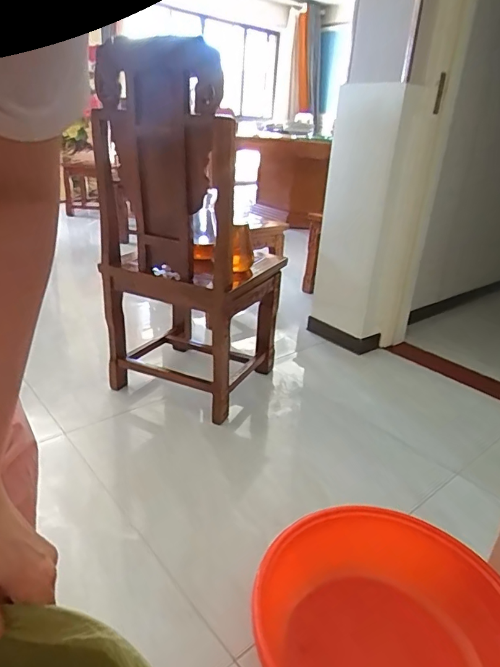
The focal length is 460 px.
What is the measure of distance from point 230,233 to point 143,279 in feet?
1.00

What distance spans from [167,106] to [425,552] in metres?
1.14

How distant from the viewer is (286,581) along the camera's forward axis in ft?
3.00

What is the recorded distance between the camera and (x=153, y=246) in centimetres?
130.0

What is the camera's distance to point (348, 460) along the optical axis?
4.496ft

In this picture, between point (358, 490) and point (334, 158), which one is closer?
point (358, 490)

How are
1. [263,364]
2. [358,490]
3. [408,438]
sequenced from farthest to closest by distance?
[263,364] > [408,438] > [358,490]

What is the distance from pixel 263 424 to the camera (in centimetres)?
167.1

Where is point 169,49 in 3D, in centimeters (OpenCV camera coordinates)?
(-18.4, -64.8, 104.8)

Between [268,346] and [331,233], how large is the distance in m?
0.54

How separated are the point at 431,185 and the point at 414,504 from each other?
1115mm

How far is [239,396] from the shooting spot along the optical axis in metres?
1.68

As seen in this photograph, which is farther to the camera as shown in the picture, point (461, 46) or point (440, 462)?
point (461, 46)

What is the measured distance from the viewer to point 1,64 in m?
0.27

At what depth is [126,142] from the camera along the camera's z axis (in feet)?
3.88

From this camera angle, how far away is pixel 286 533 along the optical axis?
3.091ft

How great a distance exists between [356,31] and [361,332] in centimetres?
110.1

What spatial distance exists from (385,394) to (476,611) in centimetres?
91.9

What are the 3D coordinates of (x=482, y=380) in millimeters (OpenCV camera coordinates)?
(920, 185, 1817)

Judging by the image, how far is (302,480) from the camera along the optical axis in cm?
127.4

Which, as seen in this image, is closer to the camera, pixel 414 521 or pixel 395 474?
pixel 414 521

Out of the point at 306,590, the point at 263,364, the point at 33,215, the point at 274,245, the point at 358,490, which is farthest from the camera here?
the point at 274,245

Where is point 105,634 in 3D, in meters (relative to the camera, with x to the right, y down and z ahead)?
(-0.087, 0.182, 0.278)
